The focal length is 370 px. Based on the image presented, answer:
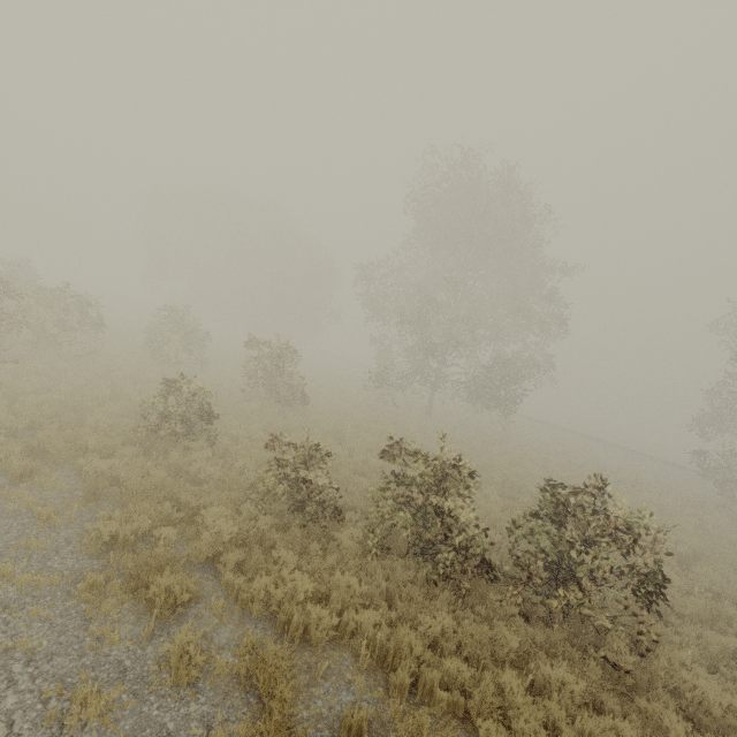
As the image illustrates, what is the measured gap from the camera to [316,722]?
175 inches

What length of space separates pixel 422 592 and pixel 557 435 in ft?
106

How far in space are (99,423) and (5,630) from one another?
7.00 m

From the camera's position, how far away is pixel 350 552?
24.3 feet

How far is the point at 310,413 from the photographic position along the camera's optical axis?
719 inches

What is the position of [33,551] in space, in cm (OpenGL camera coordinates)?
(-528, -288, -582)

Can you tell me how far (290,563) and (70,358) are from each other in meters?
15.5

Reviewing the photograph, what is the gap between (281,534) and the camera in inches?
305

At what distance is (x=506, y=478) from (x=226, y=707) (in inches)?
587

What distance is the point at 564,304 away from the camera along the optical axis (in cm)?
2322

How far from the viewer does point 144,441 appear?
10258mm

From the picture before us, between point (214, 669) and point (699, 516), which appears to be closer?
point (214, 669)

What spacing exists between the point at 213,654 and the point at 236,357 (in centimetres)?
2552

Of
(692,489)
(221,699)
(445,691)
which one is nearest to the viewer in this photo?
(221,699)

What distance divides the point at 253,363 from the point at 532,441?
20.5 m

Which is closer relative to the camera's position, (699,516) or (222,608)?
(222,608)

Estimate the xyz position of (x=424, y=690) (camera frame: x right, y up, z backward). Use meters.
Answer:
(0.79, -4.52, -5.18)

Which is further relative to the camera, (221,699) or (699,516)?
(699,516)

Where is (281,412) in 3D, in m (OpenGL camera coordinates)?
(-4.16, -2.12, -17.62)

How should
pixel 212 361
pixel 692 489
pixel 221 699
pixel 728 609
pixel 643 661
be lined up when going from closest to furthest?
pixel 221 699
pixel 643 661
pixel 728 609
pixel 212 361
pixel 692 489
